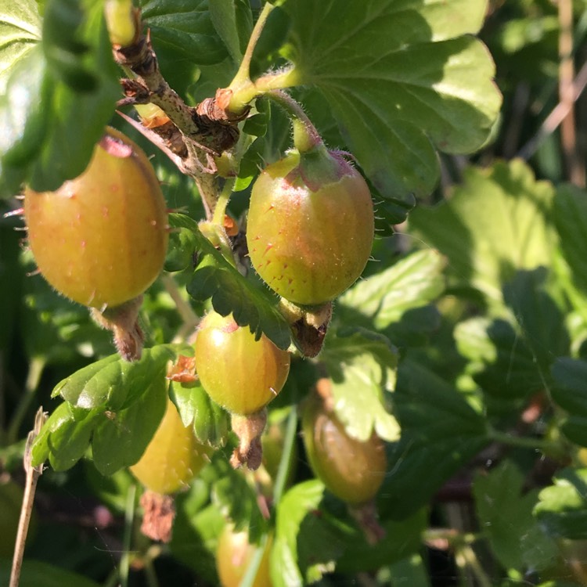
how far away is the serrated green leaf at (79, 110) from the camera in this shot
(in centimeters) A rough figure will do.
11 cm
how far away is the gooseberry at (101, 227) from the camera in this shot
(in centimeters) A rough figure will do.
12 cm
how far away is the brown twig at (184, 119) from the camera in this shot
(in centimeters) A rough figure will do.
14 cm
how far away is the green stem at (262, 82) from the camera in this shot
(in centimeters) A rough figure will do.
13 cm
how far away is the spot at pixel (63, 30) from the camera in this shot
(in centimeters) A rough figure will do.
10 cm
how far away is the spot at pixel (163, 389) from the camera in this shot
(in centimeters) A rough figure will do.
16 cm
